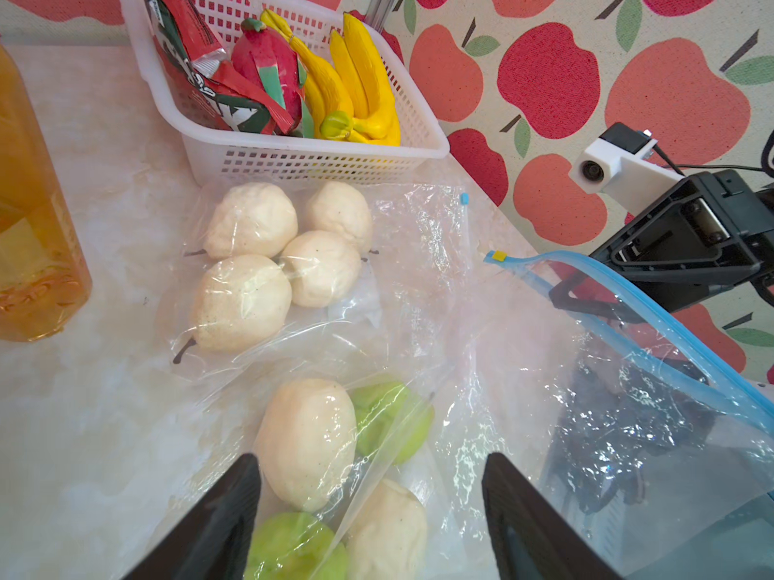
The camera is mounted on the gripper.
**Teleop check: in the wrist view, should I jog up or down to line up with the dragon fruit, and how far? Roughly is fine.**
133 mm up

**Please say if the green pear located at (291, 540) is on the left or right of the tool.**
left

**How far should I advance the hand so its fingertips are level with the fruit basket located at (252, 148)? Roughly is fine.**
about 263 mm

**Figure out whether the dragon fruit lies left or right of the hand.**
left

**How far should the fingers shift up or down, in the wrist frame, to be in line with the fruit basket? Roughly is fine.**
57 mm up

